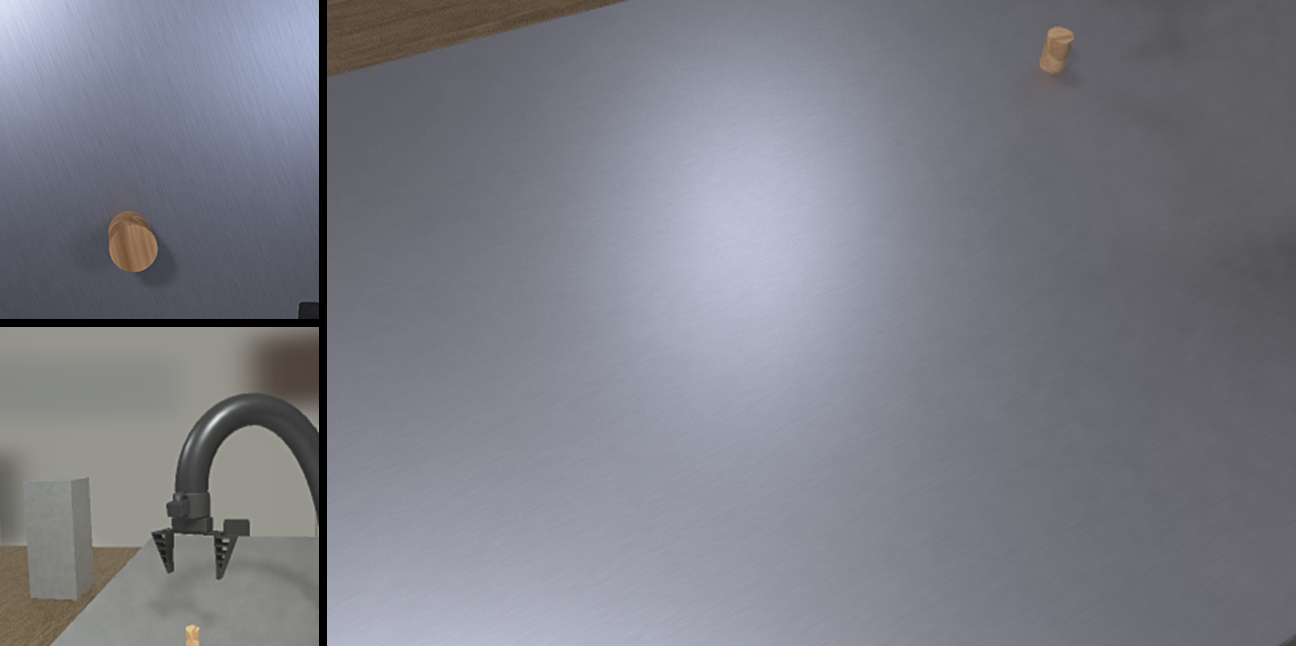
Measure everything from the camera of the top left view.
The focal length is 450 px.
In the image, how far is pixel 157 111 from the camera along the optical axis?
10.25 inches

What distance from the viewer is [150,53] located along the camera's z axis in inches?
10.13

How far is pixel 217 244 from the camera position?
27.1 cm

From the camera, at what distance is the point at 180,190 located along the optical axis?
26.6cm

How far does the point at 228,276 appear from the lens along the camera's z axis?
274 mm

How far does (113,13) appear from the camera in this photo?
253mm

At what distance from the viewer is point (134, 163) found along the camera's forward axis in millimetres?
261

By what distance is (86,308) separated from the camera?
0.868ft
